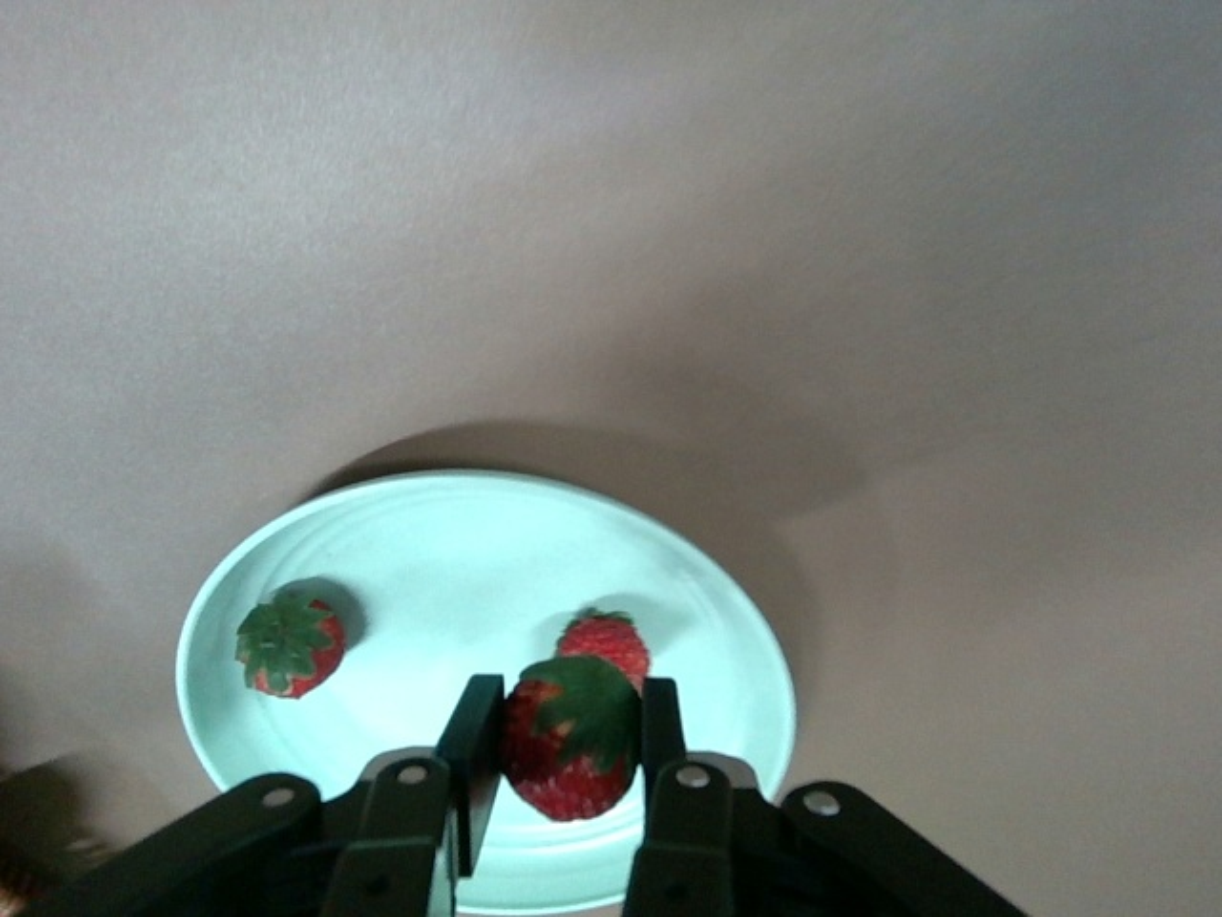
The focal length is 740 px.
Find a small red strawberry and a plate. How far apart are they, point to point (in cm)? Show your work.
Small red strawberry: at (291, 640), depth: about 22.2 cm
Plate: at (468, 568), depth: about 23.7 cm
Offset across the image: about 5.5 cm
Depth offset = 23.7 - 22.2 = 1.5 cm
Total distance = sqrt(offset across the image^2 + depth offset^2) = sqrt(5.5^2 + 1.5^2) = 5.7 cm
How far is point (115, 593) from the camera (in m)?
0.250
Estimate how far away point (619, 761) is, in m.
0.144
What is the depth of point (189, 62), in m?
0.173
